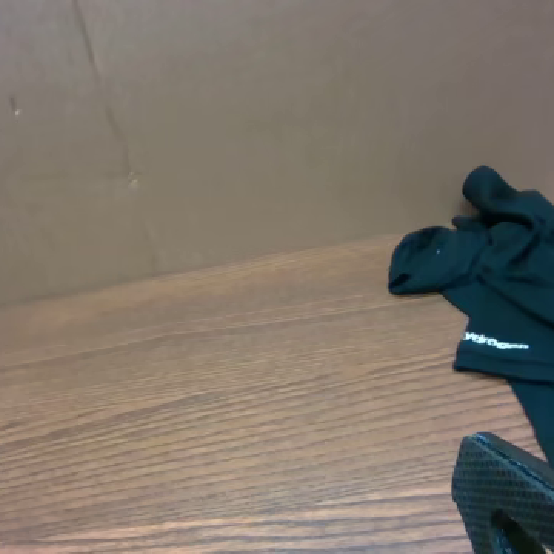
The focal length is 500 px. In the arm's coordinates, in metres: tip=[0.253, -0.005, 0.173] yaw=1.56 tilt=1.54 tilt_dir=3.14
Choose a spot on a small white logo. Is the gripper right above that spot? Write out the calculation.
Small white logo: pixel (480, 339)
Going straight down, the gripper lands: below the picture
Gap right in the picture ≈ 0.166 m
Gap up in the picture ≈ 0.255 m
Picture right, in the arm's axes = (cos(yaw), sin(yaw)) = (cos(1.56), sin(1.56)) = (0.011, 1.000)
Picture up, in the arm's axes = (-sin(yaw), cos(yaw)) = (-1.000, 0.011)
Move = gap right × picture right + gap up × picture up = 0.166 × (0.011, 1.000) + 0.255 × (-1.000, 0.011) = (-0.253, 0.169) m
New position = tip + move = (0.253, -0.005) + (-0.253, 0.169) = (0.000, 0.164) m
Distance to move = √((-0.253)² + 0.169²) = 0.304 m
Lined up (within 0.02 m)? 0.304 ≥ 0.02, so no
